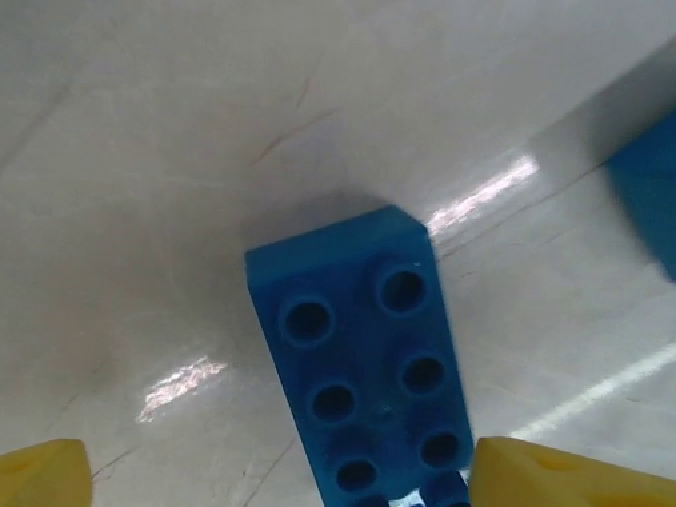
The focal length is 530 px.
Input: does the gripper's pointing line pass within 35 mm of the blue eight-stud brick
Output: Yes
